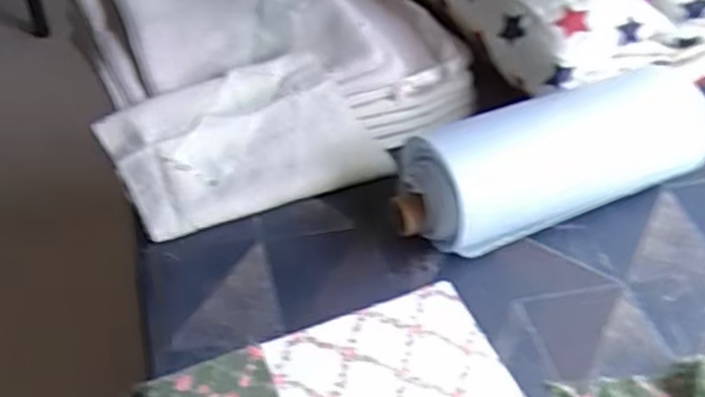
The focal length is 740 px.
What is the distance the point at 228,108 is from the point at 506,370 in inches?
17.05

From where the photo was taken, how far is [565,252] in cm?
84.2

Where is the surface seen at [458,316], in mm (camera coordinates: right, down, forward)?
(107, 120, 776)

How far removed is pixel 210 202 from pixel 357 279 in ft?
0.614

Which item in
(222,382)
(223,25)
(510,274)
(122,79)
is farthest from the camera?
(223,25)

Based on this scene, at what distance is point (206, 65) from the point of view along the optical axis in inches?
36.72

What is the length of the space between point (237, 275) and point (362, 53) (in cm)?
34.7

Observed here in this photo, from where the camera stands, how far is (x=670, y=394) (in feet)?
2.412

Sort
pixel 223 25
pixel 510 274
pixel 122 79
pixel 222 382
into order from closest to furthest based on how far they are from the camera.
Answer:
pixel 222 382 → pixel 510 274 → pixel 122 79 → pixel 223 25

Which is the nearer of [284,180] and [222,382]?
[222,382]

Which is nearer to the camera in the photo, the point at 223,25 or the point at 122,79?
the point at 122,79

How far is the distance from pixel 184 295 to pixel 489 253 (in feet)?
1.074

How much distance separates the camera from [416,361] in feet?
2.415

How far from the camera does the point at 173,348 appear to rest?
0.724m

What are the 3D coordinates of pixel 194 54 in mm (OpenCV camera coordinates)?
(-208, -189, 955)

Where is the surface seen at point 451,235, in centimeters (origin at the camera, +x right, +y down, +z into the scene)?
(10.5, 3.9, 80.9)

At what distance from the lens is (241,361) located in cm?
71.4

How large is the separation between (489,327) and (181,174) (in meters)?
0.372

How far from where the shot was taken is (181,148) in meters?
0.843

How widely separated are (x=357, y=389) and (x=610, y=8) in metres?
0.562

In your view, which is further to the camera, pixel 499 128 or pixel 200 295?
pixel 499 128

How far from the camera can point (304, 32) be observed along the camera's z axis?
102.2 centimetres

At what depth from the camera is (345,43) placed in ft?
3.170
